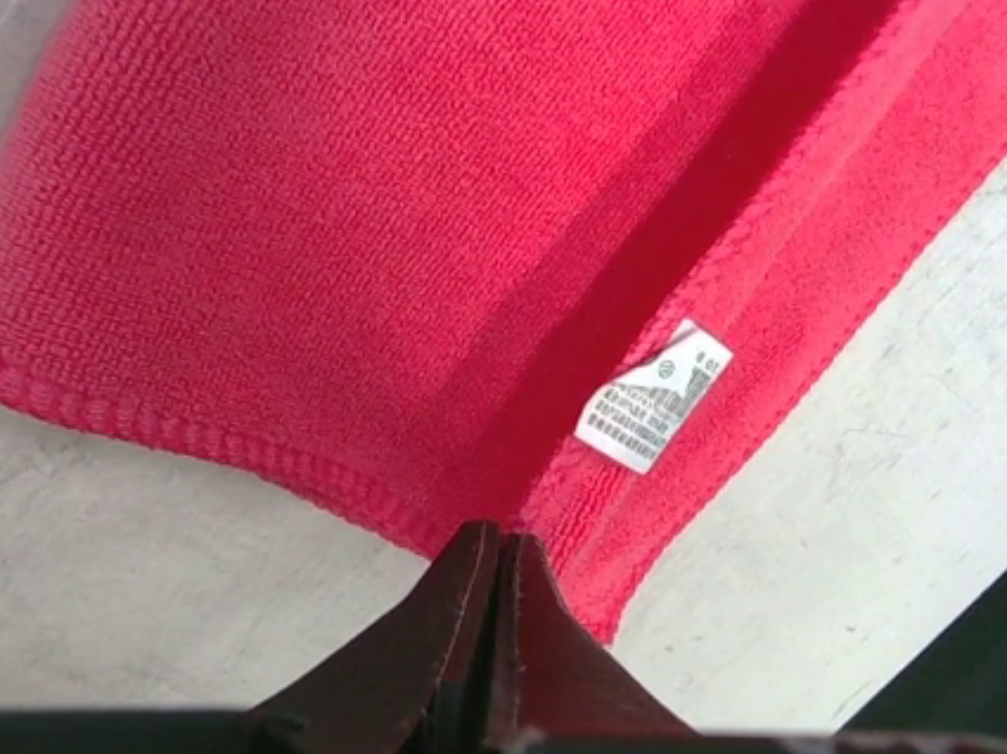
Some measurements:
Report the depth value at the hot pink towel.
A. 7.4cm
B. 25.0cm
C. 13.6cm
C.
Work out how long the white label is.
2.6cm.
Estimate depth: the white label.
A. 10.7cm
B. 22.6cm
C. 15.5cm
C.
